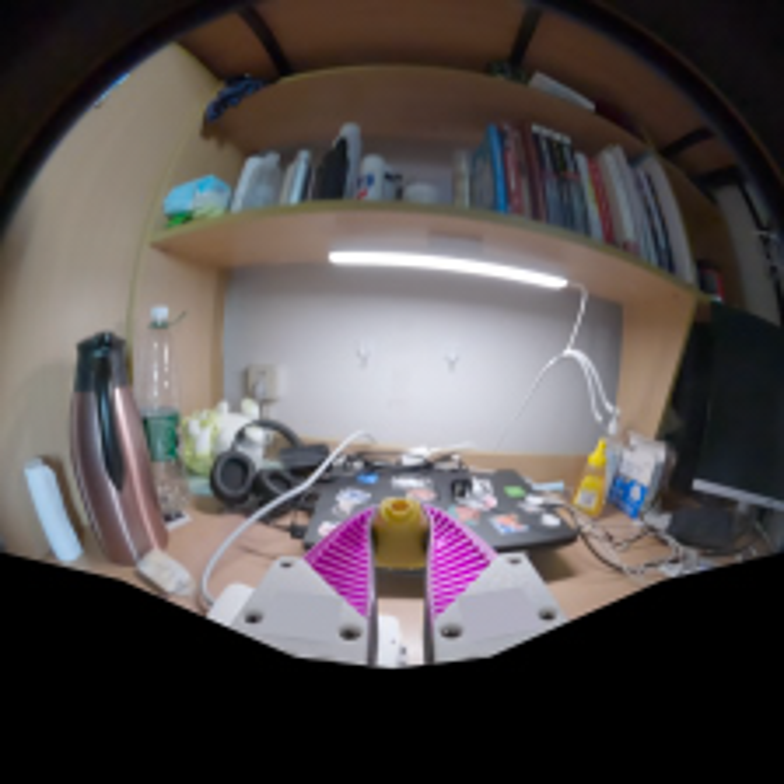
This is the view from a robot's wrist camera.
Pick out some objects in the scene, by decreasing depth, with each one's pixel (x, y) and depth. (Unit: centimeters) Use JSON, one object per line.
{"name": "white plush toy", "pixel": [208, 435], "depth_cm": 47.8}
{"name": "yellow glue bottle", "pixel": [589, 495], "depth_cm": 45.3}
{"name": "black headphones", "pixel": [232, 477], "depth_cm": 44.7}
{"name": "book", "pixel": [596, 229], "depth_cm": 37.9}
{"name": "book", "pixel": [579, 201], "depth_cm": 36.7}
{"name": "book", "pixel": [512, 180], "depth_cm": 36.2}
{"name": "book", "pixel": [533, 173], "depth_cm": 36.1}
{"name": "book", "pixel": [547, 166], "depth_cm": 35.2}
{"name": "clear plastic bottle", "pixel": [155, 390], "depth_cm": 34.3}

